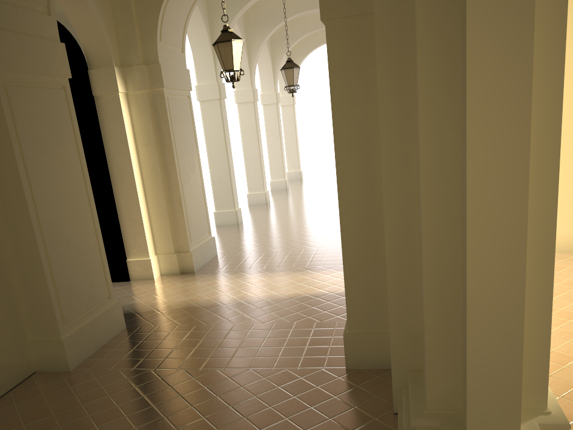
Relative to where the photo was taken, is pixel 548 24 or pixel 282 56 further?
pixel 282 56

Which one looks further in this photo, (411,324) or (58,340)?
(58,340)

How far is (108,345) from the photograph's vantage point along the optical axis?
7.28 m

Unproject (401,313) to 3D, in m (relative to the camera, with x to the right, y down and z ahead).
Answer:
(1.02, 0.86, 4.59)

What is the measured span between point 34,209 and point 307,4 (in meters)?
14.2

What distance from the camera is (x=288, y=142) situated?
26976mm

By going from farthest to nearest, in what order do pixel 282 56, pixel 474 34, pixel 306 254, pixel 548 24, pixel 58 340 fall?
pixel 282 56 → pixel 306 254 → pixel 58 340 → pixel 548 24 → pixel 474 34

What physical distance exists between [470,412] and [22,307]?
549cm

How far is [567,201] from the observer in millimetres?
9330

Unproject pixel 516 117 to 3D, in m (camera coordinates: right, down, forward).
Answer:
(1.31, -0.54, 3.13)

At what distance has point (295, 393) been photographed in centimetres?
537

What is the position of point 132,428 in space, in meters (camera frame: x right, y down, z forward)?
(-1.52, 2.09, 4.99)

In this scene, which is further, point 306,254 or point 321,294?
point 306,254

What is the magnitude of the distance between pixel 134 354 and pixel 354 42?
4622 millimetres

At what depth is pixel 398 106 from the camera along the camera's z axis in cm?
431

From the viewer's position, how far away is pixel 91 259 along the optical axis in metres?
7.37

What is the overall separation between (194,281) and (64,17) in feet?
17.8

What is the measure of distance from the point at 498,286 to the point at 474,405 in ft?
2.82

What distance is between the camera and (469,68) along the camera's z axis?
314cm

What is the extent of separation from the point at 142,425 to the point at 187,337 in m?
2.30

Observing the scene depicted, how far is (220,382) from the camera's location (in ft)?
19.0

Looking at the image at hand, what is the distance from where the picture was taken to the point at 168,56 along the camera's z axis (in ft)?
35.2

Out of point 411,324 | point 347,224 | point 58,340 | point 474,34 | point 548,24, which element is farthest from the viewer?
point 58,340
